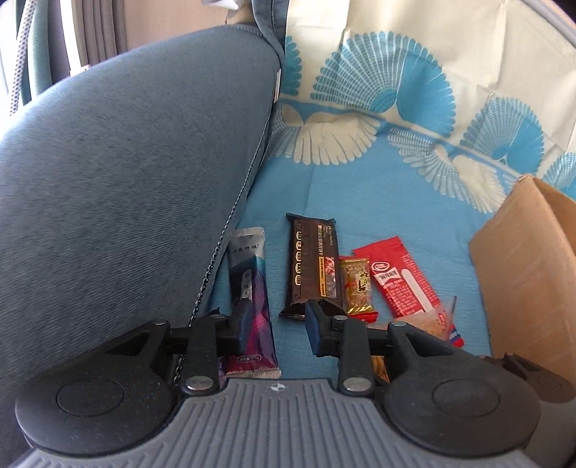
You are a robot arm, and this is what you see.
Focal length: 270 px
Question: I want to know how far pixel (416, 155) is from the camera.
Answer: I'd estimate 401 mm.

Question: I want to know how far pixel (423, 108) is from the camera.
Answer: I'd estimate 378 mm.

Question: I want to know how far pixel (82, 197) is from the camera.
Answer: I'd estimate 84 mm.

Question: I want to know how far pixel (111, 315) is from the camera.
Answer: I'd estimate 84 mm.

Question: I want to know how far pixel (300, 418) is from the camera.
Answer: I'd estimate 47 mm.

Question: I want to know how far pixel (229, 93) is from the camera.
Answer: I'd estimate 197 mm.

